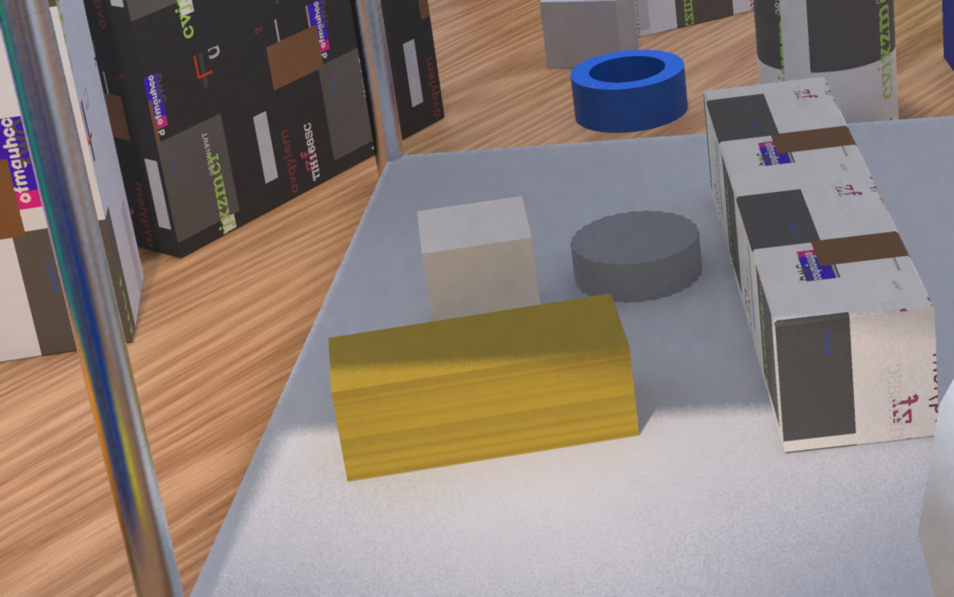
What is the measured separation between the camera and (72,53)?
670 mm

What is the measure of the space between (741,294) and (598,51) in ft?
0.939

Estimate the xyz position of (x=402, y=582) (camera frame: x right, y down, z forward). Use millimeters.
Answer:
(-19, 73, 517)

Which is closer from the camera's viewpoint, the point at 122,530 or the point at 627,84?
the point at 122,530

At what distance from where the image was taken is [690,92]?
85.8cm

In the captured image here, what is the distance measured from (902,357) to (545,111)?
34.8cm

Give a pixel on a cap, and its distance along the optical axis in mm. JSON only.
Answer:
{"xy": [636, 256], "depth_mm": 645}

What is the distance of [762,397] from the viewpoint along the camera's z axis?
580 millimetres

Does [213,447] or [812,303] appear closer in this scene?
[812,303]

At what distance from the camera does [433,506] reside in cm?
54.9

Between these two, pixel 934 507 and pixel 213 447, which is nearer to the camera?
pixel 934 507

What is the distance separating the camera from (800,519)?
519 mm

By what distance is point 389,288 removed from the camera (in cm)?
68.0

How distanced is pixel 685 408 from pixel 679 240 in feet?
0.288

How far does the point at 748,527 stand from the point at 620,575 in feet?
0.124

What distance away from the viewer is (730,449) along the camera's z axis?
556 millimetres

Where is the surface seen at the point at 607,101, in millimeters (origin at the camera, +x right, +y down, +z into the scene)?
(53, -80, 822)

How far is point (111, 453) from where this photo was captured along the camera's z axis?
478 mm
